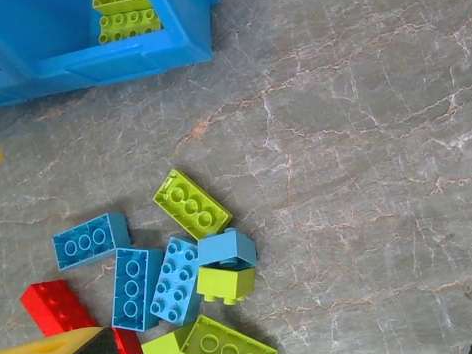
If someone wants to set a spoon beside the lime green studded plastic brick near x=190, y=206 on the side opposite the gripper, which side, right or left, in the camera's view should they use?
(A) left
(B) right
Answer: (A) left
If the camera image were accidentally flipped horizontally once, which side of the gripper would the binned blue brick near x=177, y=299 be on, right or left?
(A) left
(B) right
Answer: (B) right
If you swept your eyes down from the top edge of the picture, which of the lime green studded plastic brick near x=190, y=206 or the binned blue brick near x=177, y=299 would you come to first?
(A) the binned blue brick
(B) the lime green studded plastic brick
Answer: (B) the lime green studded plastic brick
